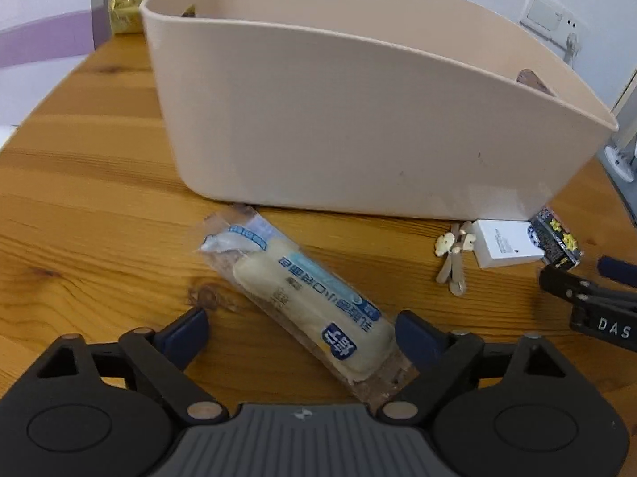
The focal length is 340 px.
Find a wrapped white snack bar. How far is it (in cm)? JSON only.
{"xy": [303, 295], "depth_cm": 15.1}
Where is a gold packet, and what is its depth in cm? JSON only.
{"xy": [124, 6], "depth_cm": 30.1}
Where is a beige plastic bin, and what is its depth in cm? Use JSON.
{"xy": [347, 121], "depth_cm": 13.4}
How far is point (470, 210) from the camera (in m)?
0.195
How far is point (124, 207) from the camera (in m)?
0.188
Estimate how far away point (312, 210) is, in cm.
20.5
